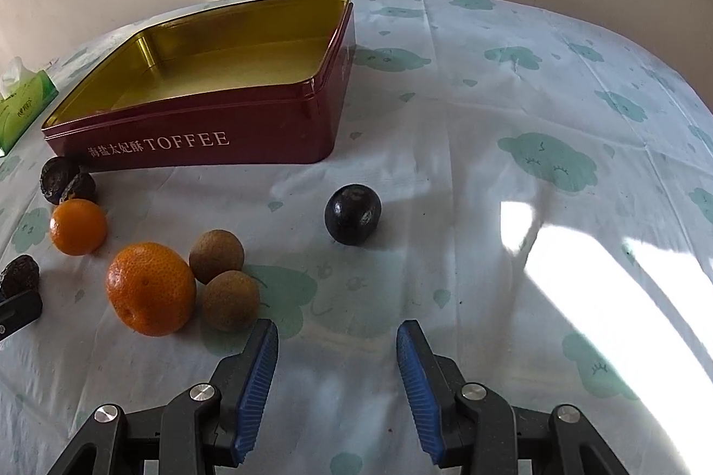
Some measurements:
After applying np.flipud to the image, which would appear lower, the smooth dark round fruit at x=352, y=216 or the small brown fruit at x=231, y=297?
the smooth dark round fruit

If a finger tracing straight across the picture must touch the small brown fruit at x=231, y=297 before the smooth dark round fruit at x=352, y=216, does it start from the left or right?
left

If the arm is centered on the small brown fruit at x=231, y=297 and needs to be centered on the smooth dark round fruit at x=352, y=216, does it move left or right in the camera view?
right

